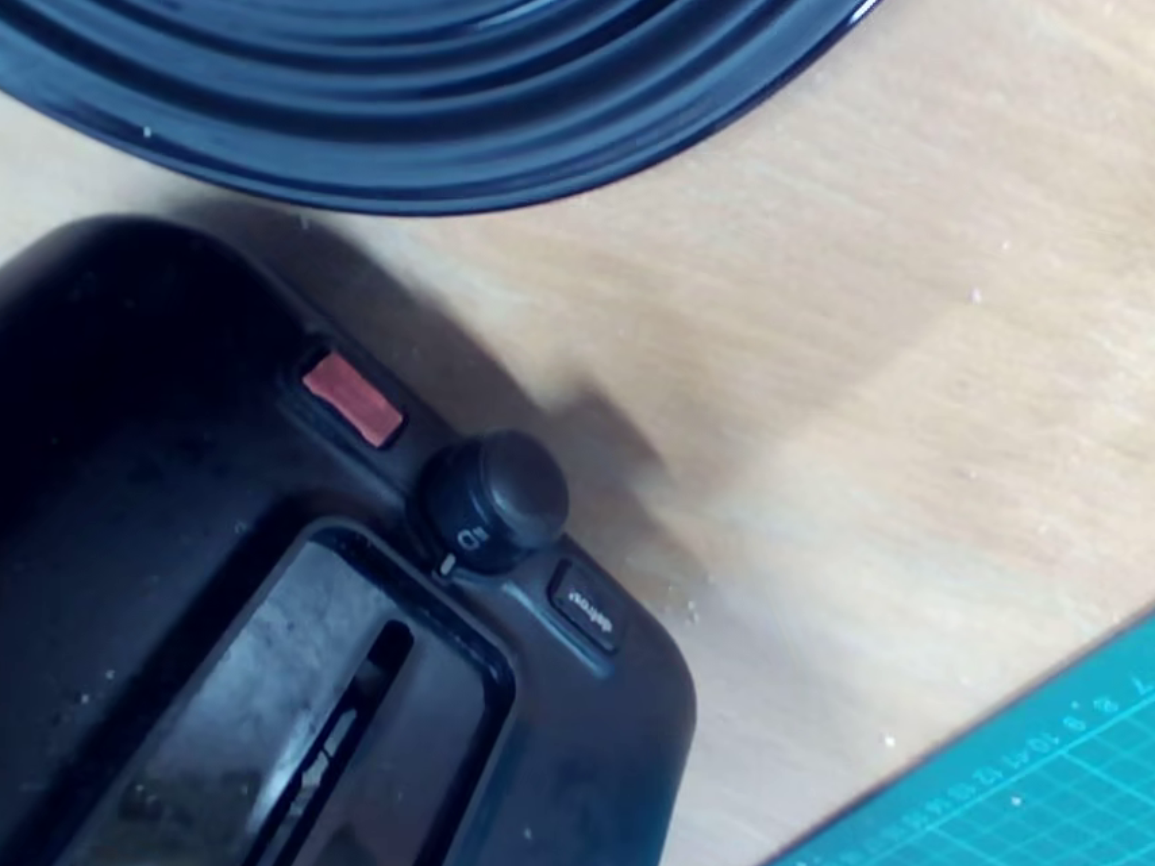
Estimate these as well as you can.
Input: Tell me the width of the knob in the real world.
Output: 4.0 centimeters
Input: Which is farther away in this picture, the reddish button or the toaster?
Output: The reddish button
